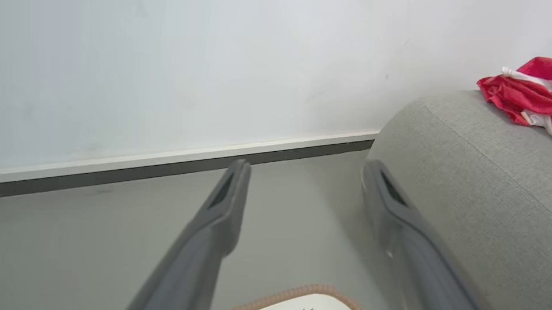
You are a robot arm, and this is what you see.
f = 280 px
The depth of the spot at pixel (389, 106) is 0.814m.
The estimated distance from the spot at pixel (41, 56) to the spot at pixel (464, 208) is 0.701m.
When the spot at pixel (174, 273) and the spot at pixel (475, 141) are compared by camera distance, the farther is the spot at pixel (475, 141).
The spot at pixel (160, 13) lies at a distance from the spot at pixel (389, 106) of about 0.636m.
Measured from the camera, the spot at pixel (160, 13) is 0.478m away.
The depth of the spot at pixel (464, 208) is 0.393m.
